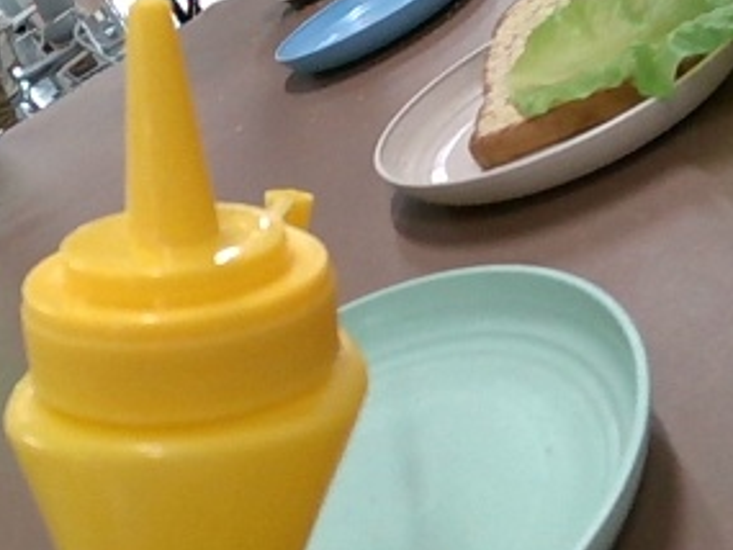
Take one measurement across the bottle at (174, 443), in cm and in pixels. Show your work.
Real size ≈ 3.8 cm
Opposite edges: (11, 400), (327, 485)
Apparent size = √((327 − 11)² + (485 − 400)²) = 327 px
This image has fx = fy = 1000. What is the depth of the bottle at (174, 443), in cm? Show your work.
Distance from the camera = focal length × real size / apparent size = 1000 × 3.8 / 327 = 11.6 cm
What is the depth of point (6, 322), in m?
0.728
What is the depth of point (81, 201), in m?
0.938
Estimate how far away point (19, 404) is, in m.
0.116
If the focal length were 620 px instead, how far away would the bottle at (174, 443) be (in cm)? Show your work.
Distance from the camera = focal length × real size / apparent size = 620 × 3.8 / 327 = 7.2 cm
